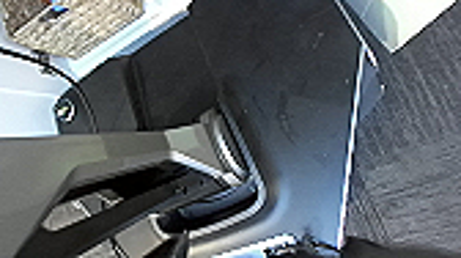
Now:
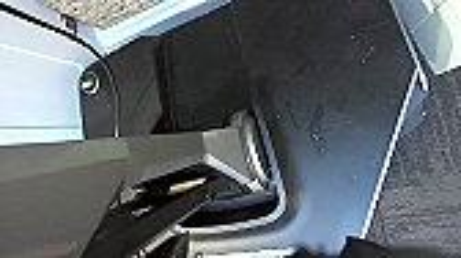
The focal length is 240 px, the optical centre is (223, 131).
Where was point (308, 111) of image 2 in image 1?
[273, 101]
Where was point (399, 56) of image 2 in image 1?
[345, 38]
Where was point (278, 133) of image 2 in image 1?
[248, 126]
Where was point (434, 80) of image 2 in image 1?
[392, 59]
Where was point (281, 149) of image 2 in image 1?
[253, 142]
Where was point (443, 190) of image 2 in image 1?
[422, 161]
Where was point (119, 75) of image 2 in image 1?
[92, 97]
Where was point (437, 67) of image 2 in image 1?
[390, 46]
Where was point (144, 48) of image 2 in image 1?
[113, 68]
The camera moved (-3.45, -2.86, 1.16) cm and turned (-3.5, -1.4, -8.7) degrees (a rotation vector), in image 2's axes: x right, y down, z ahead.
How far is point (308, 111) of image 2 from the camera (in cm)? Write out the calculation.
Match in image 1: (273, 101)
Lens distortion: small
With the camera's turn undone = (273, 101) rotated by (3.5, 1.4, 8.7) degrees = (285, 94)
Shift in x = 285 − 308 = -23 px
Pixels from centre = 285 − 223 = 62 px
Depth = (focal length × move right − pixels from centre × move ahead) ÷ shift = (240 × (-3.45) − 62 × 1.16) ÷ (-23) = (-828 − 71.92) ÷ (-23) = -899.92 ÷ (-23) = 39.1 cm
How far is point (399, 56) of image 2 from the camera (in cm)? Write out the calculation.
Match in image 1: (345, 38)
Lens distortion: small
With the camera's turn undone = (345, 38) rotated by (3.5, 1.4, 8.7) degrees = (370, 40)
Shift in x = 370 − 399 = -29 px
Pixels from centre = 370 − 223 = 147 px
Depth = (focal length × move right − pixels from centre × move ahead) ÷ shift = (240 × (-3.45) − 147 × 1.16) ÷ (-29) = (-828 − 170.52) ÷ (-29) = -998.52 ÷ (-29) = 34.4 cm
